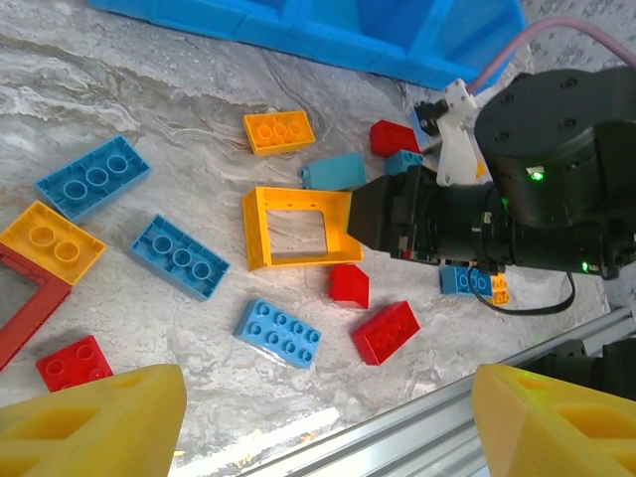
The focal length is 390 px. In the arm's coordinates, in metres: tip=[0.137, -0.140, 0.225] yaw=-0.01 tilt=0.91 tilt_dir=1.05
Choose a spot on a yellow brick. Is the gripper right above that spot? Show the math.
Yellow brick: pixel (50, 241)
Going straight down, the gripper lands at: (159, 371)
Error right in the image ~ -0.077 m
Error up in the image ~ 0.074 m
Image right, in the arm's axes = (cos(yaw), sin(yaw)) = (cos(-0.01), sin(-0.01)) = (1.000, -0.010)
Image up, in the arm's axes = (-sin(yaw), cos(yaw)) = (0.010, 1.000)
Move = error right * image right + error up * image up = -0.077 * (1.000, -0.010) + 0.074 * (0.010, 1.000) = (-0.076, 0.075) m
New position = tip + move = (0.137, -0.140) + (-0.076, 0.075) = (0.061, -0.065) m
Distance to move = sqrt((-0.076)**2 + 0.075**2) = 0.107 m
Lined up (within 0.02 m)? 0.107 >= 0.02, so no
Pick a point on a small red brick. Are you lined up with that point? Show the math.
Small red brick: pixel (73, 363)
Going straight down, the gripper lands at: (159, 371)
Error right in the image ~ -0.052 m
Error up in the image ~ 0.004 m
Image right, in the arm's axes = (cos(yaw), sin(yaw)) = (cos(-0.01), sin(-0.01)) = (1.000, -0.010)
Image up, in the arm's axes = (-sin(yaw), cos(yaw)) = (0.010, 1.000)
Move = error right * image right + error up * image up = -0.052 * (1.000, -0.010) + 0.004 * (0.010, 1.000) = (-0.052, 0.005) m
New position = tip + move = (0.137, -0.140) + (-0.052, 0.005) = (0.085, -0.135) m
Distance to move = sqrt((-0.052)**2 + 0.005**2) = 0.052 m
Lined up (within 0.02 m)? 0.052 >= 0.02, so no
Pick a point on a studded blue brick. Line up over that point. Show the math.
Studded blue brick: pixel (279, 333)
Going straight down, the gripper lands at: (159, 371)
Error right in the image ~ 0.083 m
Error up in the image ~ 0.028 m
Image right, in the arm's axes = (cos(yaw), sin(yaw)) = (cos(-0.01), sin(-0.01)) = (1.000, -0.010)
Image up, in the arm's axes = (-sin(yaw), cos(yaw)) = (0.010, 1.000)
Move = error right * image right + error up * image up = 0.083 * (1.000, -0.010) + 0.028 * (0.010, 1.000) = (0.083, 0.027) m
New position = tip + move = (0.137, -0.140) + (0.083, 0.027) = (0.220, -0.113) m
Distance to move = sqrt(0.083**2 + 0.027**2) = 0.087 m
Lined up before the move (within 0.02 m)? 0.087 >= 0.02, so no
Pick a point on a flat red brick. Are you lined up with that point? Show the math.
Flat red brick: pixel (386, 333)
Going straight down, the gripper lands at: (159, 371)
Error right in the image ~ 0.190 m
Error up in the image ~ 0.033 m
Image right, in the arm's axes = (cos(yaw), sin(yaw)) = (cos(-0.01), sin(-0.01)) = (1.000, -0.010)
Image up, in the arm's axes = (-sin(yaw), cos(yaw)) = (0.010, 1.000)
Move = error right * image right + error up * image up = 0.190 * (1.000, -0.010) + 0.033 * (0.010, 1.000) = (0.190, 0.031) m
New position = tip + move = (0.137, -0.140) + (0.190, 0.031) = (0.327, -0.109) m
Distance to move = sqrt(0.190**2 + 0.031**2) = 0.193 m
Lined up (within 0.02 m)? 0.193 >= 0.02, so no
